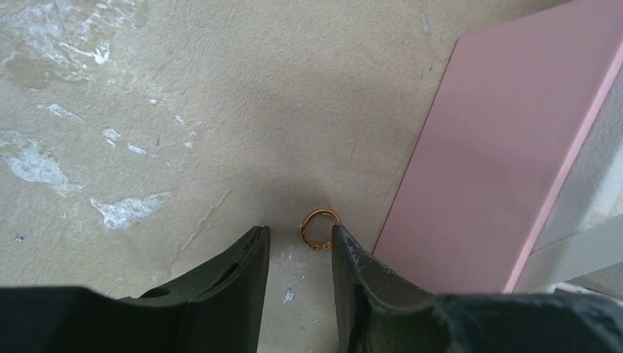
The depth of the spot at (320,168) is 6 inches.
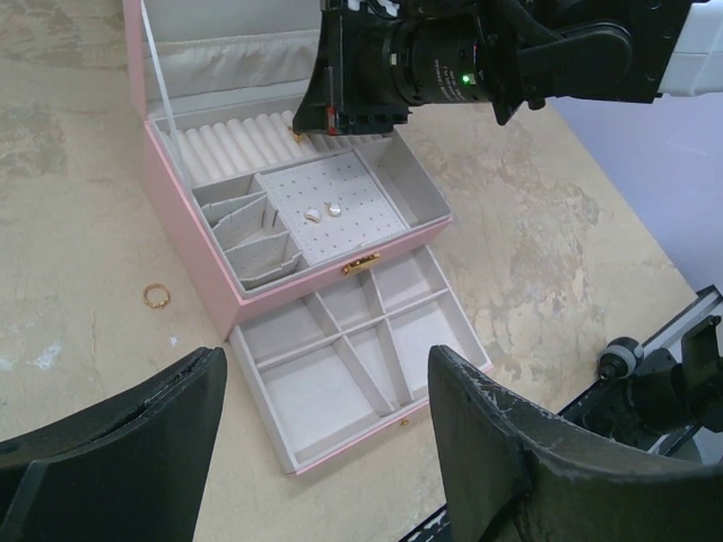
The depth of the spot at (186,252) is 16 inches.
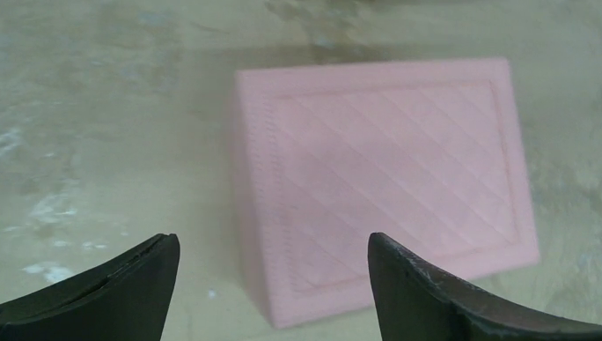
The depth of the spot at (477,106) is 12 inches.
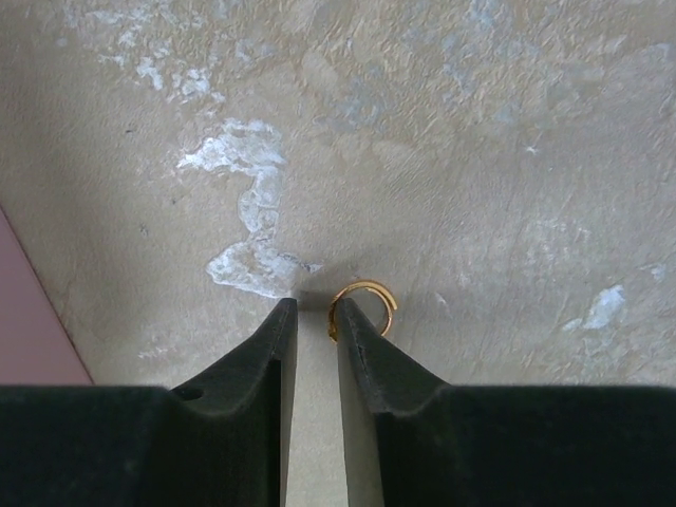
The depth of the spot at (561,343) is 6 inches.
